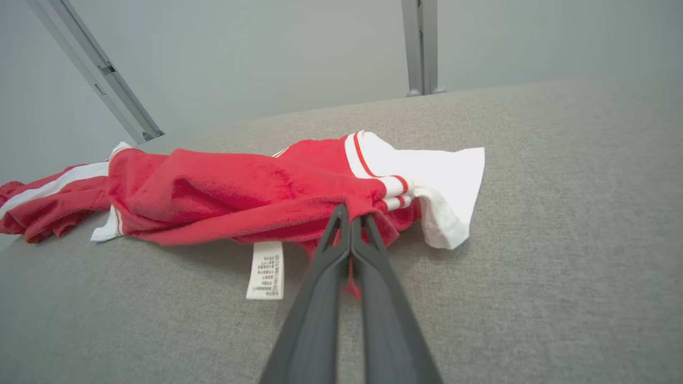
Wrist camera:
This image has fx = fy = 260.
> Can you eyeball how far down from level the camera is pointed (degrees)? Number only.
41
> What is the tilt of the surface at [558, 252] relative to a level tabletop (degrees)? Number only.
0
